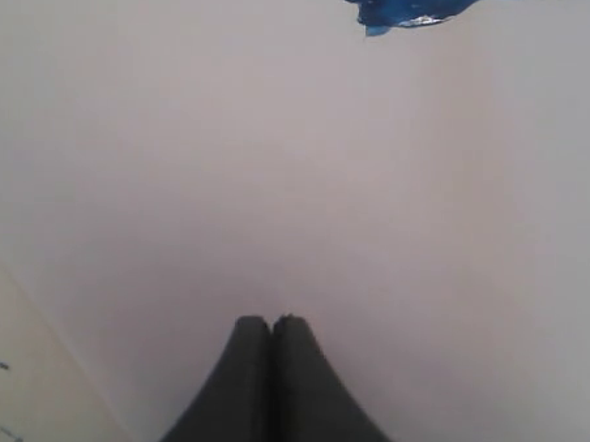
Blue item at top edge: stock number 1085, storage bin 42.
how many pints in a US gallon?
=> 8 pints
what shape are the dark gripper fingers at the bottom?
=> They taper upward to narrow, blunt tips.
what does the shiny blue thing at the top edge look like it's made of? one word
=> Plastic
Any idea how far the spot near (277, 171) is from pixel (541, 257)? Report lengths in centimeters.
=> Just about 7 cm.
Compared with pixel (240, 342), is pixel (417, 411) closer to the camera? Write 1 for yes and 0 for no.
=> 0
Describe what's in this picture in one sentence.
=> A dark two-fingered gripper points up over a mostly bare, pale pinkish-white surface, with part of a shiny blue object at the top edge and a beige area with dark marks at the lower left.
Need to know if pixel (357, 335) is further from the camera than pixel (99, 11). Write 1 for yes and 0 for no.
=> 0
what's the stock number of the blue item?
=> The blue item's stock number is 1085.
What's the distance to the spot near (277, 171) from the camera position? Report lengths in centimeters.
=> Roughly 15 cm from the viewpoint.
